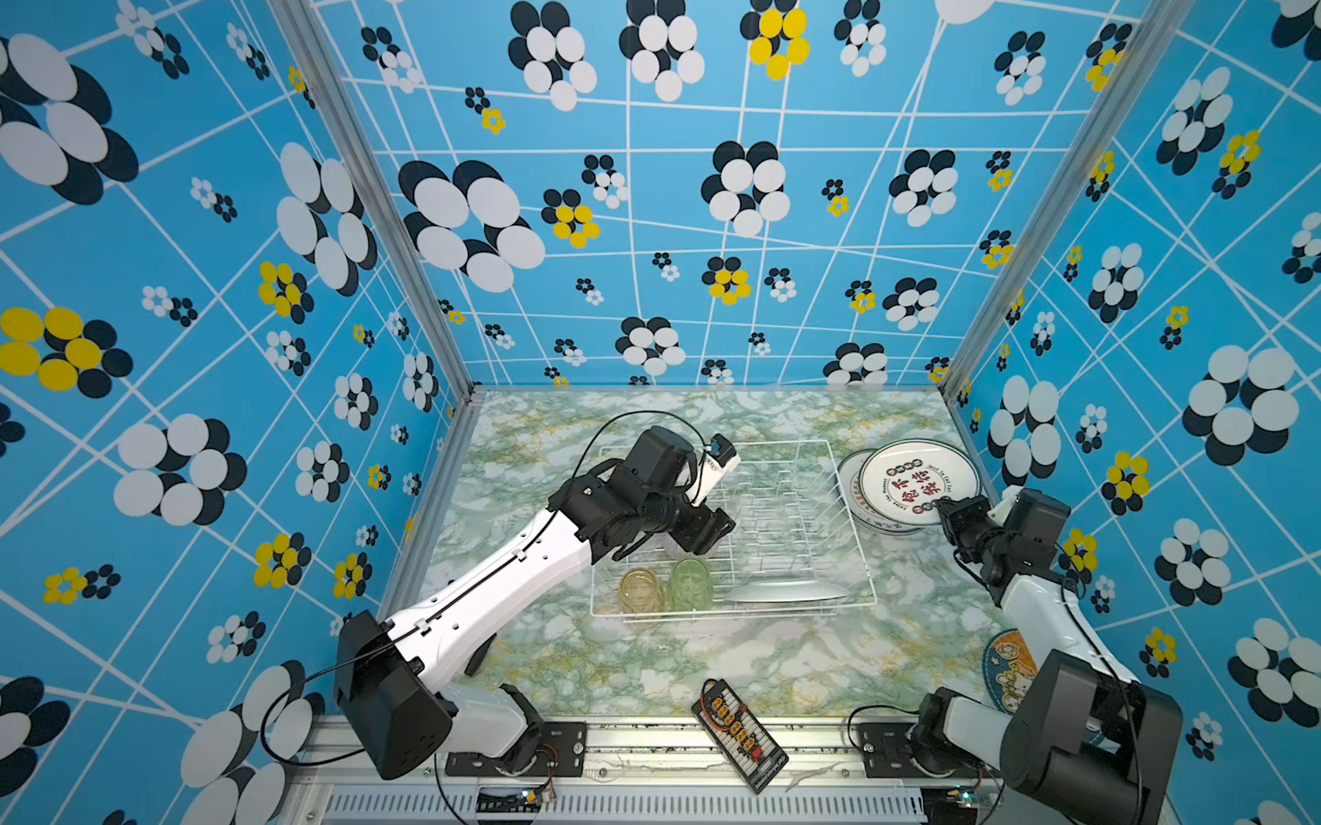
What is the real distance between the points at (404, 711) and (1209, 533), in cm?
94.2
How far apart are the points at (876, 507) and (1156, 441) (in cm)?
39.5
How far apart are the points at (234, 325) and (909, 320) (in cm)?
117.9
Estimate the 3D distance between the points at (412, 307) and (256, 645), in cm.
65.2
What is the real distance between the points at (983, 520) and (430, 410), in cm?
109.1
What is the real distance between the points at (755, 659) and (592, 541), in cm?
47.8
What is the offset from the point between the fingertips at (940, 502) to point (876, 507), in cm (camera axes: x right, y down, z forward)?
-10.5, 1.2, 1.4
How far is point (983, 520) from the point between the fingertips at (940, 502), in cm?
11.7
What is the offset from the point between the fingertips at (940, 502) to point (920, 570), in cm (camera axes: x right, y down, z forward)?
-0.8, 13.5, 5.7
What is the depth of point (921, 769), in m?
0.727
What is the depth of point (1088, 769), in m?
0.415
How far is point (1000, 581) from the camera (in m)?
0.635
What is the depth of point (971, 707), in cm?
61.1
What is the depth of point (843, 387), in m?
1.260
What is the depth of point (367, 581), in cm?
89.9
